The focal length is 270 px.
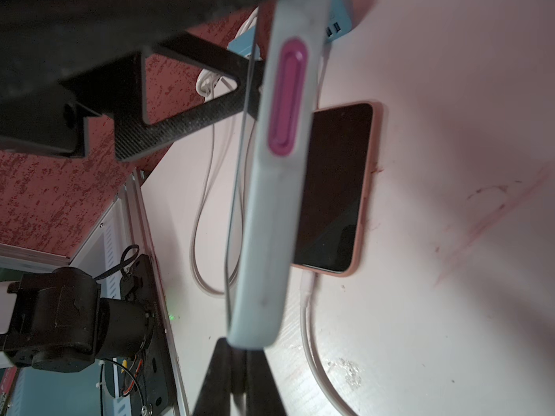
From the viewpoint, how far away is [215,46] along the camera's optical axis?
0.12m

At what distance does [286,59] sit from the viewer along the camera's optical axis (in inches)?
2.03

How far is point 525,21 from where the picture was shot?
0.719ft

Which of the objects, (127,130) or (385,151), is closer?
(127,130)

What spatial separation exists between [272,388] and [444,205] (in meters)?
0.19

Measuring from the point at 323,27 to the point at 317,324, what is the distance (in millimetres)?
214

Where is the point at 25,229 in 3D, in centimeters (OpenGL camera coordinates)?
(-52.8, -4.3, -48.2)

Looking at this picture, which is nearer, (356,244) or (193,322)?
(356,244)

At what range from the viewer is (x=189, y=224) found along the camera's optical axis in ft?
1.19

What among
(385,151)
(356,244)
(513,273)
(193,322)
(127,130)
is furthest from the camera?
(193,322)

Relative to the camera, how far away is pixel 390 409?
18.8 cm

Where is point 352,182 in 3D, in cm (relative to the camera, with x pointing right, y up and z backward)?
(6.1, 2.1, -23.8)

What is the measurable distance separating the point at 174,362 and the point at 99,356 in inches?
3.29

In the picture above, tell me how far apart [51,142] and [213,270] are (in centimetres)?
25.6

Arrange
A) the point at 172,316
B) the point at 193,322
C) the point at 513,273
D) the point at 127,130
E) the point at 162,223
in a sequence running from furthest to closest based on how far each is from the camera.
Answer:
the point at 162,223
the point at 172,316
the point at 193,322
the point at 513,273
the point at 127,130

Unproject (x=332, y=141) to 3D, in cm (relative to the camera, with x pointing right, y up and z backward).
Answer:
(4.9, 5.9, -26.0)

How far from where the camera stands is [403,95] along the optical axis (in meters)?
0.25

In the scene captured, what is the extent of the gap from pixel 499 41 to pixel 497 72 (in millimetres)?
25

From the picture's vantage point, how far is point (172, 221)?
387 millimetres

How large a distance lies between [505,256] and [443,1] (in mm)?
212

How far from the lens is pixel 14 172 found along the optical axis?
16.10 inches

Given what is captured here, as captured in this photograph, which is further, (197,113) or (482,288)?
(482,288)

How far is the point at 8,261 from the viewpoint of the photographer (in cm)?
47.9
